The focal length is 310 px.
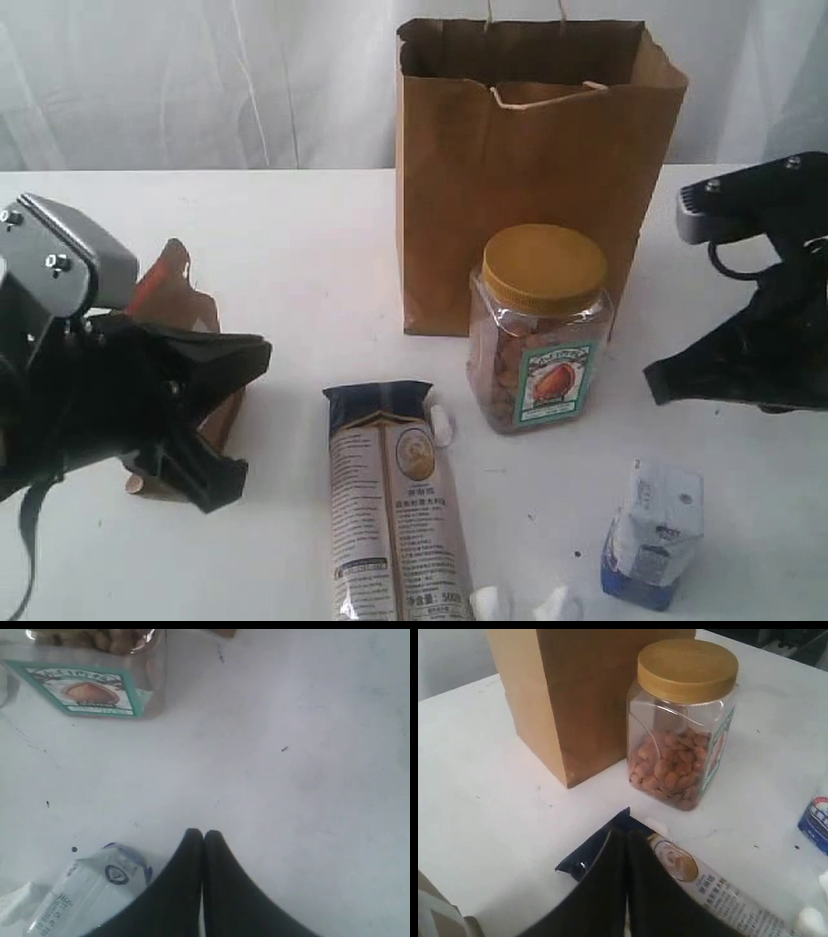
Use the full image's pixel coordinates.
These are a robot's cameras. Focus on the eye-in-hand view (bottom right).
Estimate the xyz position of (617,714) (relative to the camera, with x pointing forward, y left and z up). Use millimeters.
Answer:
(368, 5, 64)

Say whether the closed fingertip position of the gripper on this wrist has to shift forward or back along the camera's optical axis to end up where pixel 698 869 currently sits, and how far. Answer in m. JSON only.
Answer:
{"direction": "forward", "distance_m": 0.154}

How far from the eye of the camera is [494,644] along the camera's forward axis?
34.2 centimetres

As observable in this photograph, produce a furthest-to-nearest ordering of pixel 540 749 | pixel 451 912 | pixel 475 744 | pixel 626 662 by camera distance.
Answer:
pixel 475 744, pixel 540 749, pixel 626 662, pixel 451 912

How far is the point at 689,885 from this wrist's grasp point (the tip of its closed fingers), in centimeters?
16.5

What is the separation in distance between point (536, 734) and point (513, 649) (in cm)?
10.4

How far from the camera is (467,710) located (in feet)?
1.701

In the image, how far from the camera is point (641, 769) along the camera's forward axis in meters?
0.352

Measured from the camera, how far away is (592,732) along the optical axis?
0.356 metres

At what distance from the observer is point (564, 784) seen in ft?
1.253

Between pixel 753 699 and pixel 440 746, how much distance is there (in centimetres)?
49.0

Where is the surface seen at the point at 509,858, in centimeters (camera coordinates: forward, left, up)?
(31.1, 11.0, -8.8)

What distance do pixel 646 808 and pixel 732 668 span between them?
0.556 feet

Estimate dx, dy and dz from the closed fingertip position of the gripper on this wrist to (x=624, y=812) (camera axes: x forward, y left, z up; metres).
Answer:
(0.201, -0.001, -0.012)

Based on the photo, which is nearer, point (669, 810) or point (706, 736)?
point (706, 736)

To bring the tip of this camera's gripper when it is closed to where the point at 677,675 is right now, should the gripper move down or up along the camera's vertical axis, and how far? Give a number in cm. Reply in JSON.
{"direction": "up", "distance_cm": 11.2}

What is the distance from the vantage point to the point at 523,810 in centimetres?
35.8

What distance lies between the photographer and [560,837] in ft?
1.078

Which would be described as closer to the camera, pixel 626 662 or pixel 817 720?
pixel 626 662

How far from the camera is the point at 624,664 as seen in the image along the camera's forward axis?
13.06 inches

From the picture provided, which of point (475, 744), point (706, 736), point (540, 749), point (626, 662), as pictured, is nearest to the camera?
point (706, 736)

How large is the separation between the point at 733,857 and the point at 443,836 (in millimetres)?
296

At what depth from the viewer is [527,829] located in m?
0.337

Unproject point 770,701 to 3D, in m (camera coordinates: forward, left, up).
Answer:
(0.530, -0.247, 0.112)

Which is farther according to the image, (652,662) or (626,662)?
(626,662)

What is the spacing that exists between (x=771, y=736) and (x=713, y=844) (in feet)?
0.725
